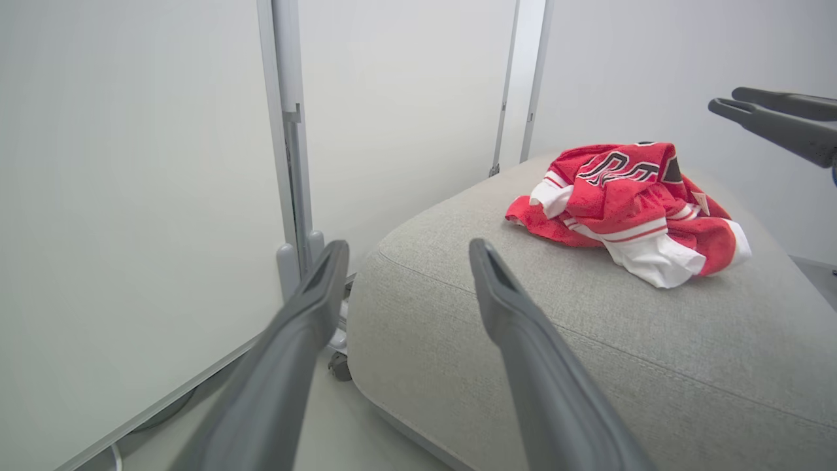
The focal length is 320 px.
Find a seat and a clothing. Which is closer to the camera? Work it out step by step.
Seat: at (436, 349), depth ~ 35.9 cm
Clothing: at (628, 203), depth ~ 31.9 cm
Compare the depths: 31.9 < 35.9
Answer: clothing
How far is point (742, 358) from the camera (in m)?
0.247
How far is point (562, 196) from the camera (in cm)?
37.9
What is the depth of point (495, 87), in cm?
133.0
